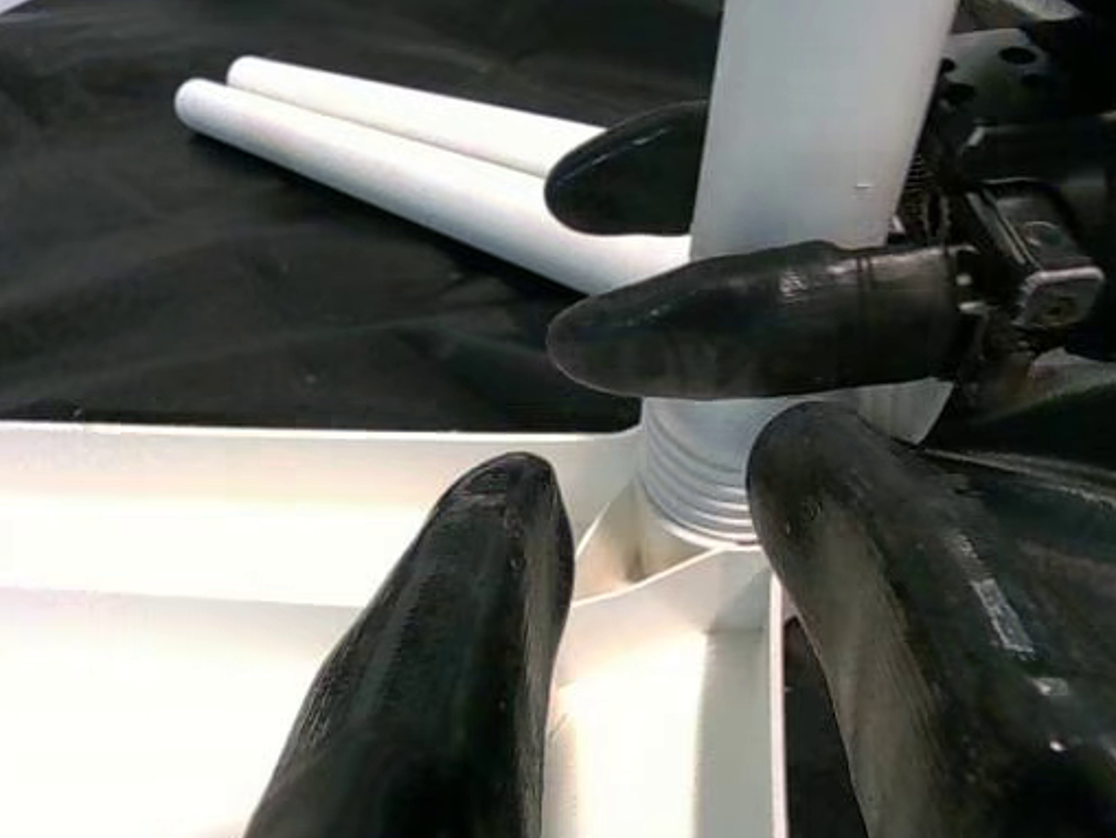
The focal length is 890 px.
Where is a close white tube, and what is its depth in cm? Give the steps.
Location: (485, 207)
Opposite edges: (413, 219), (442, 150)
Apparent span = √((442 − 413)² + (219 − 150)²) = 75 px
True span ≈ 2.8 cm
Distance from the camera = focal length × true span / apparent span = 890 × 2.8 / 75 = 33.2 cm
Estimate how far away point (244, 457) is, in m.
0.217
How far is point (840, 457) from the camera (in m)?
0.085
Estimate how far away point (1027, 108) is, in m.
0.152
